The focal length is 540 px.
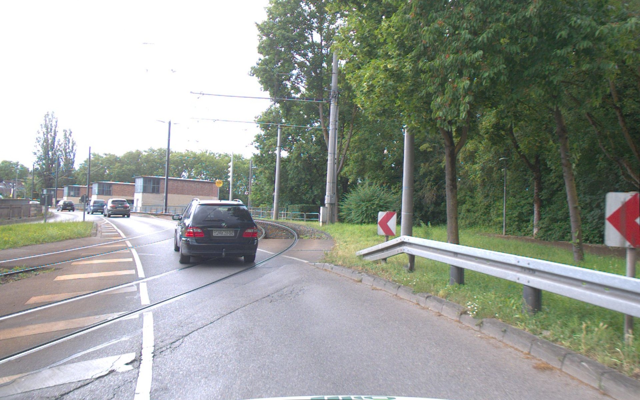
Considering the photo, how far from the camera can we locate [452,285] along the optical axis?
7.74 m

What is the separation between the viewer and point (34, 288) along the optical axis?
8952 mm

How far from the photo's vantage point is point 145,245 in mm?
16874

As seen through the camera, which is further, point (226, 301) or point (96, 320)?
point (226, 301)

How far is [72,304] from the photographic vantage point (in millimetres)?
7794

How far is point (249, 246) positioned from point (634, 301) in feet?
27.6

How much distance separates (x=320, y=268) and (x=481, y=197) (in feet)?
79.2

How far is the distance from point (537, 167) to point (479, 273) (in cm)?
2356

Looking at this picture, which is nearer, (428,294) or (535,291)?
(535,291)

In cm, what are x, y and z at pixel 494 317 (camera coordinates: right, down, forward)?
(195, 132, 621)

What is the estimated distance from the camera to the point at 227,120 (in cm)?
3139

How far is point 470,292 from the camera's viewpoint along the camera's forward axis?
7395 millimetres

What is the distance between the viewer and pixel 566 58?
9518 mm

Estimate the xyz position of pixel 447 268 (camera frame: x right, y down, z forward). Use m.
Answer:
(2.22, 1.24, 9.75)

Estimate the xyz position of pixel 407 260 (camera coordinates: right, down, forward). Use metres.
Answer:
(1.85, 1.36, 12.10)

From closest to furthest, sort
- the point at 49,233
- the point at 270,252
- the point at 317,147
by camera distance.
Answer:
the point at 270,252, the point at 49,233, the point at 317,147

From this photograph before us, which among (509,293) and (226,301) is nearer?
(509,293)

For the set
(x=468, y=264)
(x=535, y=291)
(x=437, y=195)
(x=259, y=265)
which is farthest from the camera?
(x=437, y=195)

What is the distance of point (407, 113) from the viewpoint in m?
12.1

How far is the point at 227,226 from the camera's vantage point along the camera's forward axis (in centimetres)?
1169

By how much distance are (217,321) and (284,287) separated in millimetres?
2698

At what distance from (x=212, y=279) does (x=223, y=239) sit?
1.59 m

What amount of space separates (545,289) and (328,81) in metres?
29.9
